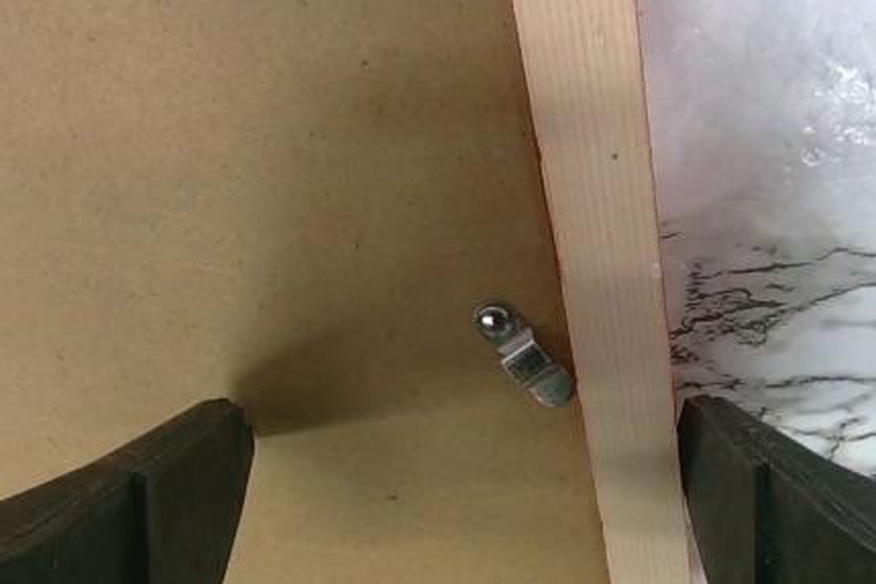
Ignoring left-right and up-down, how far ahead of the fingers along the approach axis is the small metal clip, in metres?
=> 0.010 m
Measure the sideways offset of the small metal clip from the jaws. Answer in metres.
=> 0.007 m right
